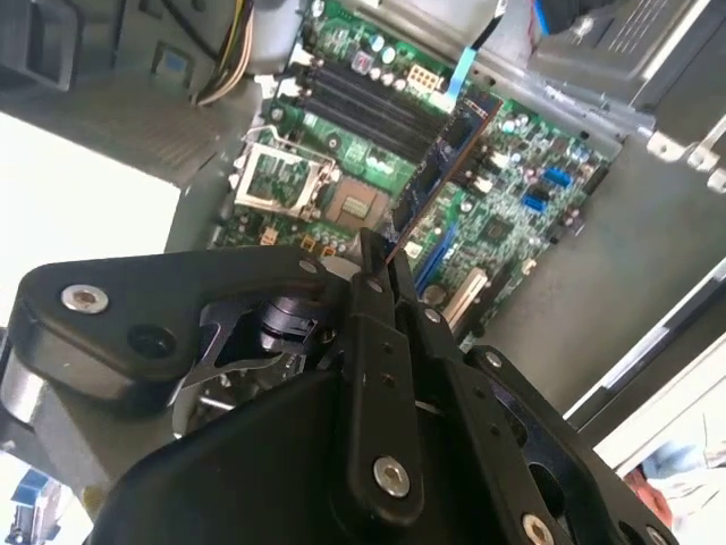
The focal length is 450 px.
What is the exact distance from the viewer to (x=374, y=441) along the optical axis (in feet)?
0.219

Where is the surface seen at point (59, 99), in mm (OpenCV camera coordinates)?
(-145, -83, 212)

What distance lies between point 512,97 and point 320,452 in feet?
1.028

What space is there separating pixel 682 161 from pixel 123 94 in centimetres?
28.8

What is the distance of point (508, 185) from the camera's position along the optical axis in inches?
13.46

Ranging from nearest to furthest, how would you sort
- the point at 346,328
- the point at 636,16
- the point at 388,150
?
1. the point at 346,328
2. the point at 636,16
3. the point at 388,150

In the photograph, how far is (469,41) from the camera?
305 millimetres

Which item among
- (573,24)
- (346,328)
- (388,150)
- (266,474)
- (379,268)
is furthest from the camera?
(388,150)

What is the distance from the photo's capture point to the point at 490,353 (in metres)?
0.116

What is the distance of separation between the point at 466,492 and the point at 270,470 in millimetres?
32

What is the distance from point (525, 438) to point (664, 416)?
0.177m

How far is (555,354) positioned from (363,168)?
0.193m

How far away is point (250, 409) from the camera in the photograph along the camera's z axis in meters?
0.072

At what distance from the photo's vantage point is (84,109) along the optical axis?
21.7 centimetres

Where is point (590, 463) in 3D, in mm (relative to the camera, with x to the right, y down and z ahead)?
(47, 39, 91)

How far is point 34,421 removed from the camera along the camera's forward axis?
6.9 cm

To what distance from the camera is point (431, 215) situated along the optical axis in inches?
13.94

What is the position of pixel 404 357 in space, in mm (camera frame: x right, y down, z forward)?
(9, 17, 92)

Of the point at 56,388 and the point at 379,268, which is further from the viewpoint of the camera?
the point at 379,268

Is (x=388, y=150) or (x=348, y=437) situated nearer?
(x=348, y=437)

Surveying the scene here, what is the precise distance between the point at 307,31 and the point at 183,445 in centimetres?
28.8

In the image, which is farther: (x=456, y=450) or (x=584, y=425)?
(x=584, y=425)

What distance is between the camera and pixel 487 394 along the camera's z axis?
0.091 metres
